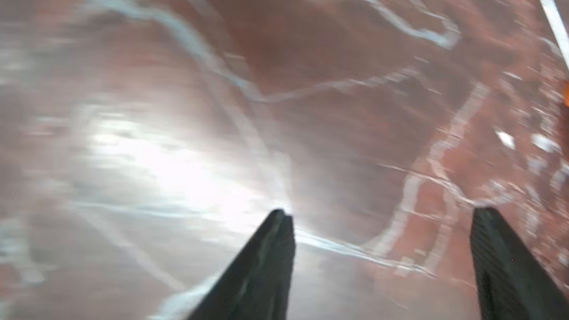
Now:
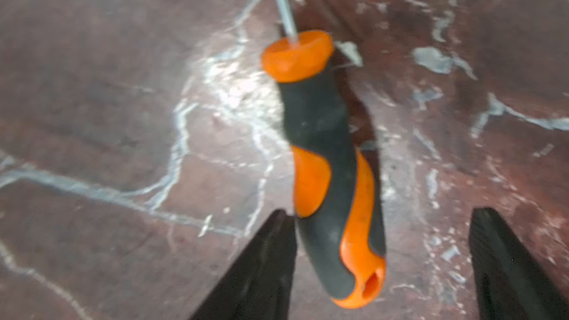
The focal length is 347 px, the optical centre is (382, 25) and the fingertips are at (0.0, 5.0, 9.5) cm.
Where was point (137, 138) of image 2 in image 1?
[378, 204]
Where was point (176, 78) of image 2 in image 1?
[414, 159]
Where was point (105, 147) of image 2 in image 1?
[358, 212]
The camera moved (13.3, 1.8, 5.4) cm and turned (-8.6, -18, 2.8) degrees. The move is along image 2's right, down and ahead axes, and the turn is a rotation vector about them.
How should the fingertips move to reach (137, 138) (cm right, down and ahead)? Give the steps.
Same point in image 1: (378, 204)
Lens distortion: small
Without the rotation = (378, 204) rotated by (8.6, 18, -2.8) degrees = (495, 146)
Parallax in x = 495 - 137 = 358 px
Pixels from centre = 495 - 382 = 113 px
Depth = (focal length · move right - pixels from centre · move ahead) / parallax = (347 · 13.3 - 113 · 5.4) / 358 = (4615.1 - 610.2) / 358 = 4004.9 / 358 = 11.2 cm
Right of the camera ≈ -7.9 cm
Down from the camera ≈ 3.4 cm
Offset = (right, down, depth) - fingertips = (-7.9, 3.4, 11.2) - (0.0, 5.0, 9.5) = (-7.9, -1.6, 1.7) cm
Between the fingers? no
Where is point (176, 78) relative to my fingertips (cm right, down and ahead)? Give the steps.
Same point in image 1: (414, 159)
Lens distortion: small
Without the rotation = (414, 159) rotated by (8.6, 18, -2.8) degrees = (533, 106)
Parallax in x = 533 - 176 = 357 px
Pixels from centre = 533 - 382 = 151 px
Depth = (focal length · move right - pixels from centre · move ahead) / parallax = (347 · 13.3 - 151 · 5.4) / 357 = (4615.1 - 815.4) / 357 = 3799.7 / 357 = 10.6 cm
Right of the camera = (x - centre x) · depth / focal length = (176 - 382) · 10.6 / 347 = -6.3 cm
Down from the camera = (y - centre y) · depth / focal length = (78 - 25) · 10.6 / 347 = 1.6 cm
Offset = (right, down, depth) - fingertips = (-6.3, 1.6, 10.6) - (0.0, 5.0, 9.5) = (-6.3, -3.4, 1.1) cm
Between the fingers? no
